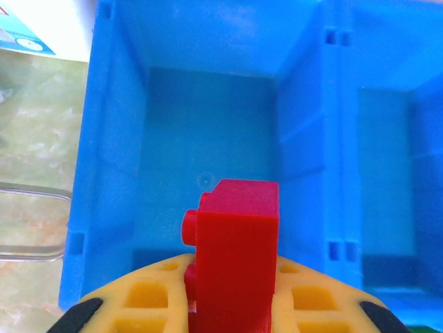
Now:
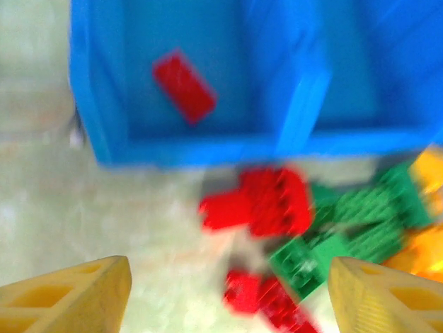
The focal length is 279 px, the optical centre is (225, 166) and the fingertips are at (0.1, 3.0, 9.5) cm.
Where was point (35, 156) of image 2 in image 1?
[34, 274]
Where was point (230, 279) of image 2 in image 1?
out of view
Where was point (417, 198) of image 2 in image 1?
out of view
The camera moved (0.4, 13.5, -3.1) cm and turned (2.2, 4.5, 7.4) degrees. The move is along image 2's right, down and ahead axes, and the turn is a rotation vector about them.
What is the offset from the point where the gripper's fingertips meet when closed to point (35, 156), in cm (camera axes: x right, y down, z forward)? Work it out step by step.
In image 1: (34, 274)
Lens distortion: small
With the camera's turn undone = (34, 274) rotated by (-2.2, -4.5, -7.4) degrees = (14, 320)
Parallax in y = 320 - 156 = 164 px
Pixels from centre = 320 - 166 = 154 px
Depth = (focal length * move down - pixels from centre * move ahead) / parallax = (279 * 13.5 - 154 * (-3.1)) / 164 = (3766.5 - (-477.4)) / 164 = 4243.9 / 164 = 25.9 cm
Right of the camera: about -17.9 cm
Down from the camera: about -0.9 cm
Offset = (right, down, depth) - fingertips = (-17.9, -0.9, 25.9) - (0.1, 3.0, 9.5) = (-18.0, -3.9, 16.4) cm
Is that point where the fingertips would close? no
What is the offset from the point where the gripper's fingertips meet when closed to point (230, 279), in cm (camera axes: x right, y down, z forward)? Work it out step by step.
In image 1: out of view, so can't triangulate
Depth: about 23.8 cm
Right of the camera = (x - centre x) * depth / focal length = (230 - 225) * 23.8 / 279 = 0.4 cm
Down from the camera = (y - centre y) * depth / focal length = (279 - 166) * 23.8 / 279 = 9.6 cm
Offset = (right, down, depth) - fingertips = (0.4, 9.6, 23.8) - (0.1, 3.0, 9.5) = (0.3, 6.6, 14.3) cm
Is that point where the fingertips would close? no
